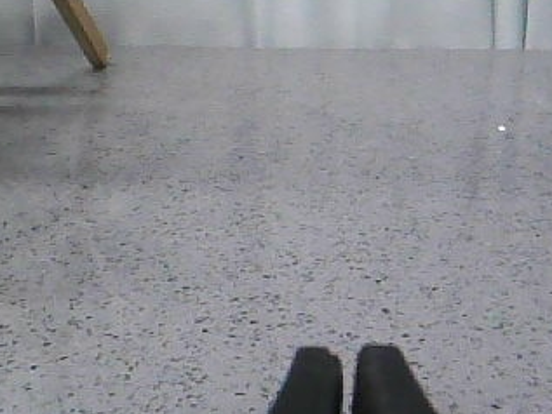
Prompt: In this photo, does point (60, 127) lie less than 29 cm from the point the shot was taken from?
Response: no

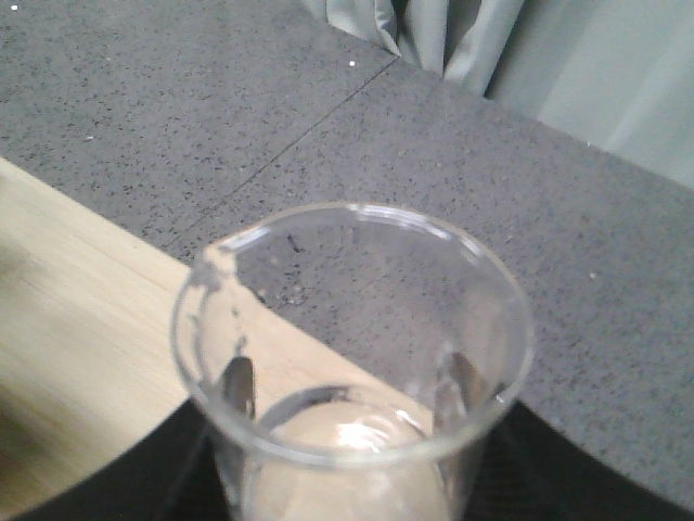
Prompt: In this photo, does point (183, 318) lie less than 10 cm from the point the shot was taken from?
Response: yes

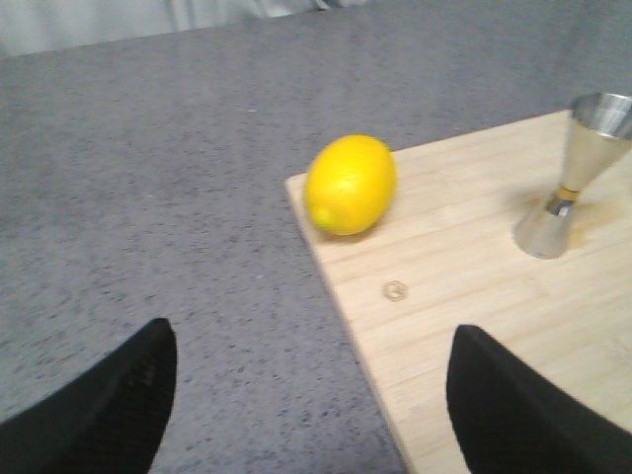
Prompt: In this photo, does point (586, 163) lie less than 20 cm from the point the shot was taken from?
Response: no

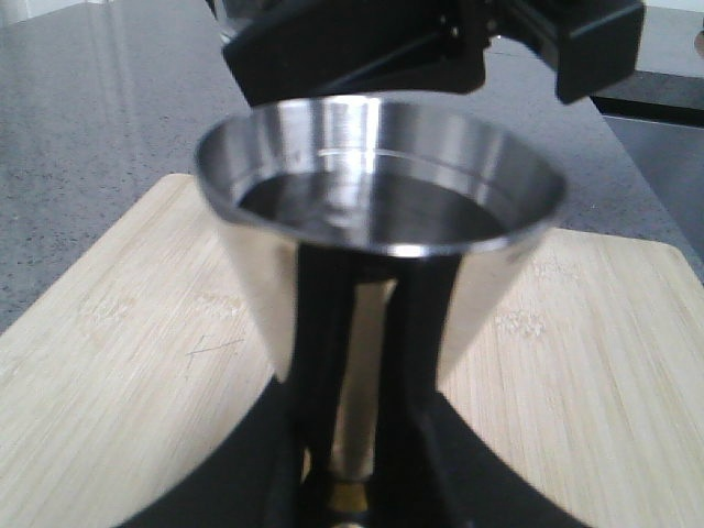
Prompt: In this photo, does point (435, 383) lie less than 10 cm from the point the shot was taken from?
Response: yes

